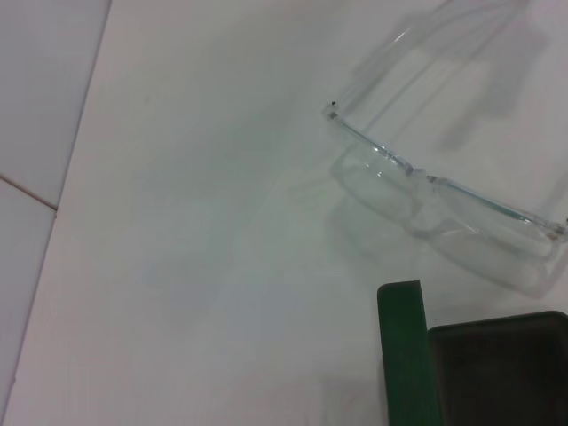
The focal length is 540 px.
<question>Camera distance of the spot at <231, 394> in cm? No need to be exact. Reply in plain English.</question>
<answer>Looks like 30 cm.</answer>
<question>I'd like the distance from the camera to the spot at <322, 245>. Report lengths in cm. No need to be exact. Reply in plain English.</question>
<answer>About 32 cm from the camera.</answer>
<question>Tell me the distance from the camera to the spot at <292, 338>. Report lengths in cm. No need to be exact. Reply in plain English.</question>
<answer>Close to 30 cm.</answer>
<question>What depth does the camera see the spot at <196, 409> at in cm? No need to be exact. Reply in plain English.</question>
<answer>The depth is 31 cm.</answer>
